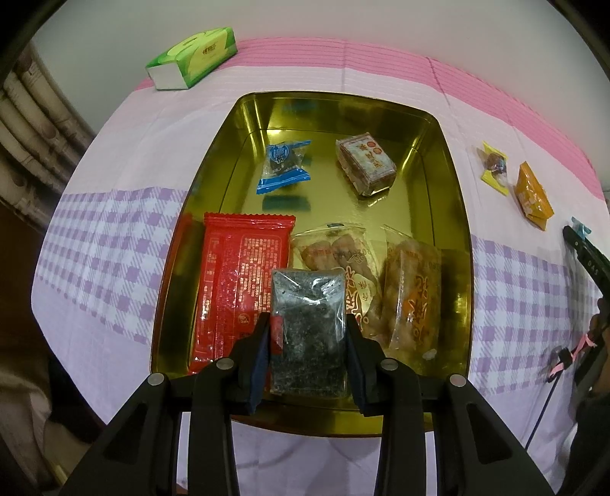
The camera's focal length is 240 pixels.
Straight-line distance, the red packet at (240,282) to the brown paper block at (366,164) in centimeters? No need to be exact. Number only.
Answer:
13
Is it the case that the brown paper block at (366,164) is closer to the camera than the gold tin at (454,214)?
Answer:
nope
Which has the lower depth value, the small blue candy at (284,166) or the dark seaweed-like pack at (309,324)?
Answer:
dark seaweed-like pack
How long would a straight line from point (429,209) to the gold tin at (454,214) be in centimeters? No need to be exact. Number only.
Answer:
4
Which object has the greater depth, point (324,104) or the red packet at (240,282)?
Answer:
point (324,104)
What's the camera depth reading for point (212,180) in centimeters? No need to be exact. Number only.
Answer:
16
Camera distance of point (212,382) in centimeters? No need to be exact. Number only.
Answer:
6
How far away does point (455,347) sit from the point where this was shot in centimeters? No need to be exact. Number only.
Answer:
11
